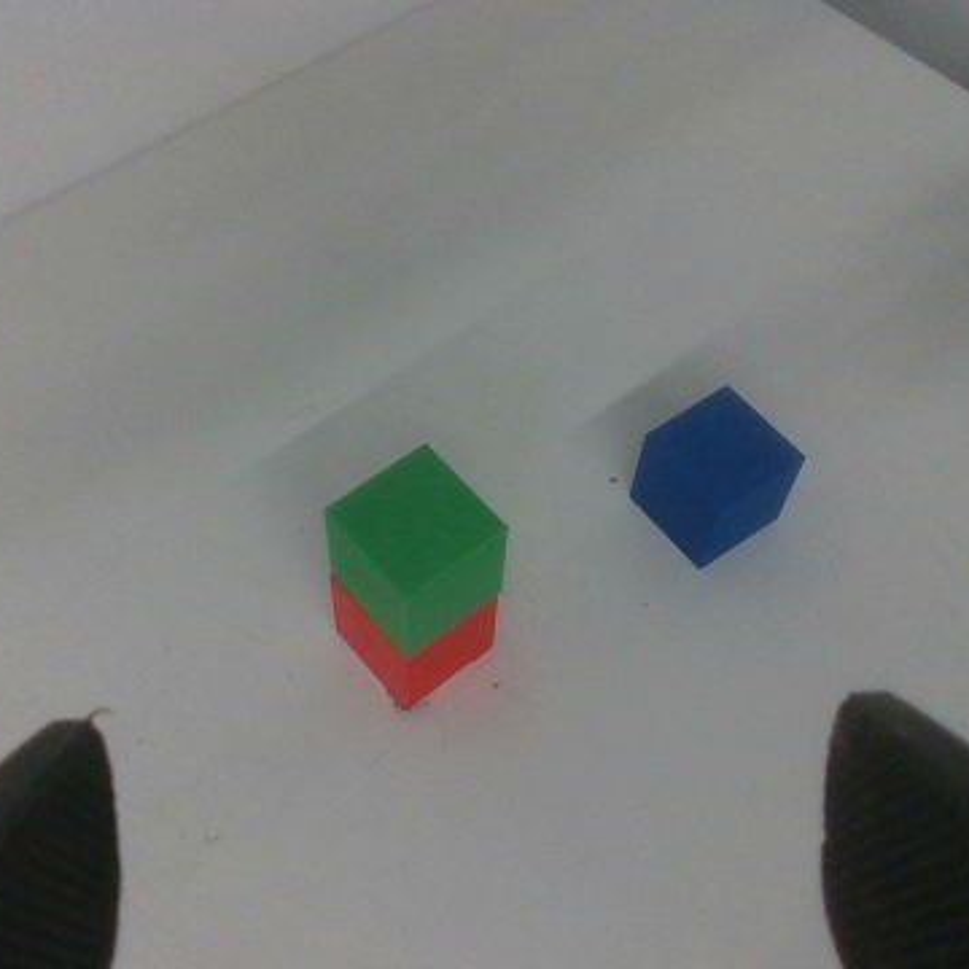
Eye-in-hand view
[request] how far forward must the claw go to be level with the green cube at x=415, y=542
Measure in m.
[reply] 0.316 m
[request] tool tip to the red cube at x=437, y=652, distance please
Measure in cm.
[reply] 38.3 cm
